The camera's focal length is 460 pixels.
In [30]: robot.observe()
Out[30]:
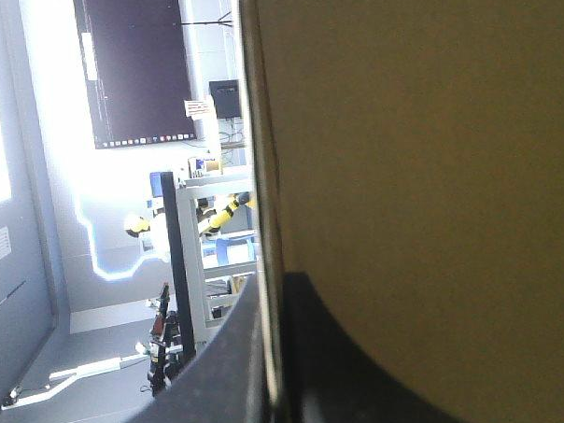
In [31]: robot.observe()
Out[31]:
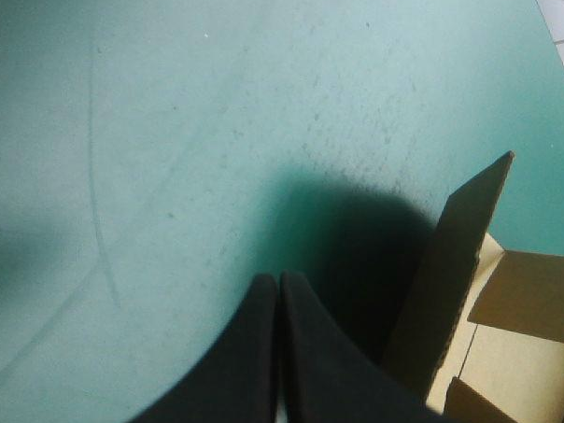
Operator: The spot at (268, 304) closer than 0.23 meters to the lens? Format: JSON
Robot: {"result": true}
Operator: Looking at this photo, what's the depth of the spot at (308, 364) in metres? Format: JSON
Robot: {"result_m": 0.08}
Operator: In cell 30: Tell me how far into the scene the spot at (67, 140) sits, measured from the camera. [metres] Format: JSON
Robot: {"result_m": 4.88}
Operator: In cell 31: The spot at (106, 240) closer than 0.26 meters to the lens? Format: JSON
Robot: {"result": true}
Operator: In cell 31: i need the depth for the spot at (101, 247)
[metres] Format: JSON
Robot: {"result_m": 0.20}
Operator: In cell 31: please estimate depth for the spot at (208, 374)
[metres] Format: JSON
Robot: {"result_m": 0.08}
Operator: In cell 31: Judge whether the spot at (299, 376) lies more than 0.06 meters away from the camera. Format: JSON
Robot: {"result": true}
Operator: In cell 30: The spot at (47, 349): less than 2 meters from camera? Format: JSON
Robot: {"result": false}
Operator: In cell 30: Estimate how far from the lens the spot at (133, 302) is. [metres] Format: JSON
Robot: {"result_m": 5.44}
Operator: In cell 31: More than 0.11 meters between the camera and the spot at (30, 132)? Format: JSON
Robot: {"result": true}
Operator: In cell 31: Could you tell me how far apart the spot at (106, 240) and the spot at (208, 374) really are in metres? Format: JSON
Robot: {"result_m": 0.14}
